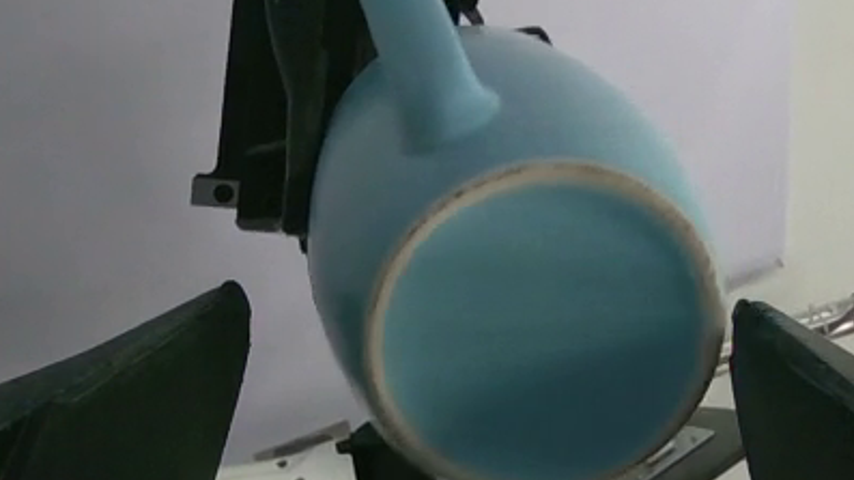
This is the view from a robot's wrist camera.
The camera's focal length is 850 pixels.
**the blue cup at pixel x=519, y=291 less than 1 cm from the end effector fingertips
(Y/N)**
N

